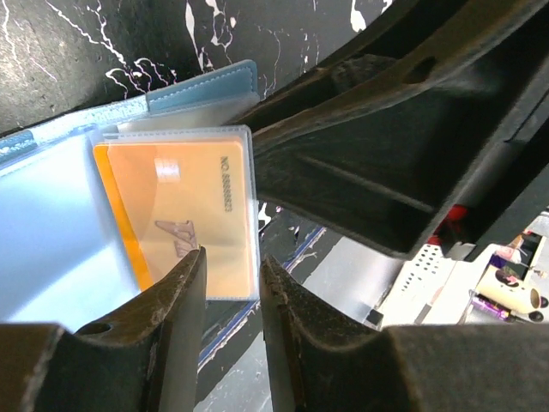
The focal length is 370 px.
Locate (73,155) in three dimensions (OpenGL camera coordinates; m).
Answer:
(-0.074, 0.018, -0.129)

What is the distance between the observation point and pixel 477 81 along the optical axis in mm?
100

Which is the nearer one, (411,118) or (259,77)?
(411,118)

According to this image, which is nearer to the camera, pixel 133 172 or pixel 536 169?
pixel 536 169

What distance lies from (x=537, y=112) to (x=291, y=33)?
0.148 m

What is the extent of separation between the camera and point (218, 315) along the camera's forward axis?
10.83 inches

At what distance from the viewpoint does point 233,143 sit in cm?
12.5

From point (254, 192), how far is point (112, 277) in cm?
8.3

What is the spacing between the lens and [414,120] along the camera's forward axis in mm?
117

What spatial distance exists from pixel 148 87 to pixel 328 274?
348mm

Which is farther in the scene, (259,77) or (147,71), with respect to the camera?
(259,77)

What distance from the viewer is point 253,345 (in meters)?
0.349

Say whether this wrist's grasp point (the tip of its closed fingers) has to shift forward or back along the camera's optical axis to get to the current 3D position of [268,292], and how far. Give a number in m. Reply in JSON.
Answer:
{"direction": "back", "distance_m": 0.045}

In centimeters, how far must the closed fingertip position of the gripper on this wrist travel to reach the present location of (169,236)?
2.8

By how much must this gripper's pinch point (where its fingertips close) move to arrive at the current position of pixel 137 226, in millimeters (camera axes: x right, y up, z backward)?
(-40, 11, -3)

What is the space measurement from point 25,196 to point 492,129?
5.76 inches

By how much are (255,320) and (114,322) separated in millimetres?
269

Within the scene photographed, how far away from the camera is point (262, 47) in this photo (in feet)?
0.648

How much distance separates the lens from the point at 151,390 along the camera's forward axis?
6.4 centimetres

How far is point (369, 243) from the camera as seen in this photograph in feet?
0.454

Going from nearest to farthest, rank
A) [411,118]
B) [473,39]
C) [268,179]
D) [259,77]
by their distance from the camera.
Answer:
1. [473,39]
2. [411,118]
3. [268,179]
4. [259,77]

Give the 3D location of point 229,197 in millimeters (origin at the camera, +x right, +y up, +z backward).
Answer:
(-17, 3, -137)

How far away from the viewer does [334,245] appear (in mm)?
421

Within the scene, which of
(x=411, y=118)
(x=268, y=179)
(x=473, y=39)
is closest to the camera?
(x=473, y=39)

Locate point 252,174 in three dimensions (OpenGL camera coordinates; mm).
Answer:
(-8, 11, -132)

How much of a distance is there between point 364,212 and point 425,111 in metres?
0.042

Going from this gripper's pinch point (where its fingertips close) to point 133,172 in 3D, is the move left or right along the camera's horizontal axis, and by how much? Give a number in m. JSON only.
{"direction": "left", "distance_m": 0.036}
